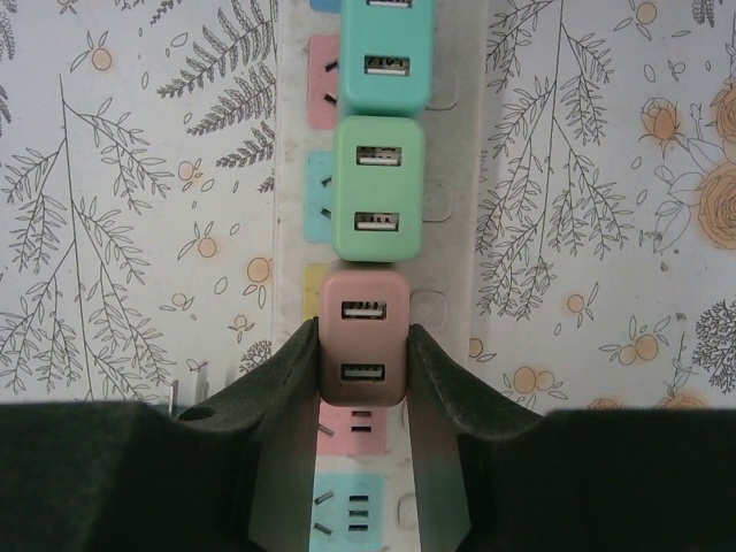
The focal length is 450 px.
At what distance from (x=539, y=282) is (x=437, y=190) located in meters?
0.074

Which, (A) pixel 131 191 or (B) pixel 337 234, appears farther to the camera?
(A) pixel 131 191

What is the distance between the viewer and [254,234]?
199 mm

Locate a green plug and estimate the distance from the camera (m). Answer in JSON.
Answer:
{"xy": [378, 190], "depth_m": 0.125}

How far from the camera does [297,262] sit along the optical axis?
6.75 inches

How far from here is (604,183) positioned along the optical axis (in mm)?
206

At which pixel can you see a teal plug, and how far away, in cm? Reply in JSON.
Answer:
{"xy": [388, 47], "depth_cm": 12.2}

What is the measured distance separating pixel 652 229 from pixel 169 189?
0.220 metres

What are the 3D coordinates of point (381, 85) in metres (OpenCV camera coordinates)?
(0.003, -0.051, 0.123)

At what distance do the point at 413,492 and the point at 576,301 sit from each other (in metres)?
0.113

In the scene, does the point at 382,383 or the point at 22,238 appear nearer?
the point at 382,383

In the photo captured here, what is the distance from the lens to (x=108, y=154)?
192 millimetres

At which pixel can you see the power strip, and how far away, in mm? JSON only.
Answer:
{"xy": [459, 151], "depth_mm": 171}

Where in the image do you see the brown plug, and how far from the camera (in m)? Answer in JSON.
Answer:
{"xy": [366, 301], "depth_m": 0.128}

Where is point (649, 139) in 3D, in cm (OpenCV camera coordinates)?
(12.8, -6.2, 20.5)

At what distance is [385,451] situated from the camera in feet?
0.593

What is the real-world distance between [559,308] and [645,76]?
112mm

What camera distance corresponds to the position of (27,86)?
18.8cm

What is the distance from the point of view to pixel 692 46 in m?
0.202

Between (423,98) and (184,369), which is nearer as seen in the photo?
(423,98)

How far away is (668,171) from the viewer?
0.207 m

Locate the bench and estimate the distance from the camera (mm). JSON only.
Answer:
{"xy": [116, 173], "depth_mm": 193}
